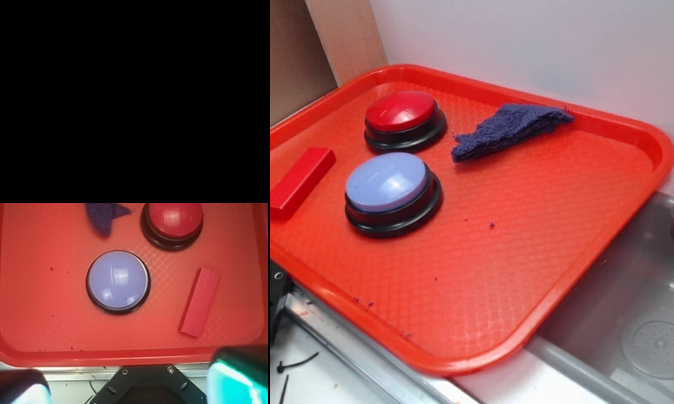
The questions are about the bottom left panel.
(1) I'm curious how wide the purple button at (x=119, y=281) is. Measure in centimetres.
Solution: About 8.0 centimetres.
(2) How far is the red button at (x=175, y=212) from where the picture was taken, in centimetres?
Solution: Looks like 26.6 centimetres.
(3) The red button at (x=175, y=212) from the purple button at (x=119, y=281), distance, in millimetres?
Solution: About 113 millimetres, straight-line.
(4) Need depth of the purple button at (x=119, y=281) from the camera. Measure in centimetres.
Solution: It's 27.3 centimetres away.
